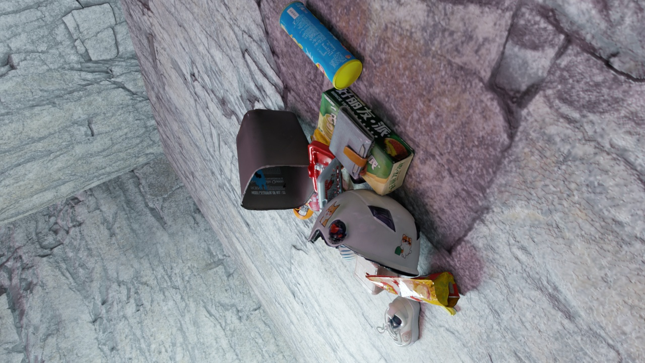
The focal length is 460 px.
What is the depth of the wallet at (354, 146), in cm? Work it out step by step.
Endpoints: (341, 106), (357, 178)
True size: about 15.1 cm
Apparent size = sqrt((357 - 341)^2 + (178 - 106)^2) = 74 px
Distance = focal length * true size / apparent size = 460 * 15.1 / 74 = 93.9 cm
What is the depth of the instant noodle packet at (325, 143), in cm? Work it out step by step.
Endpoints: (314, 131), (327, 165)
True size: about 9.3 cm
Apparent size = sqrt((327 - 314)^2 + (165 - 131)^2) = 36 px
Distance = focal length * true size / apparent size = 460 * 9.3 / 36 = 118.8 cm
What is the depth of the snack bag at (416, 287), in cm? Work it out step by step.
Endpoints: (366, 277), (453, 277)
True size: about 20.0 cm
Apparent size = 453 - 366 = 87 px
Distance = focal length * true size / apparent size = 460 * 20.0 / 87 = 105.7 cm
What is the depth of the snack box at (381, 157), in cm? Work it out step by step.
Endpoints: (320, 104), (405, 175)
True size: about 24.0 cm
Apparent size = sqrt((405 - 320)^2 + (175 - 104)^2) = 111 px
Distance = focal length * true size / apparent size = 460 * 24.0 / 111 = 99.5 cm
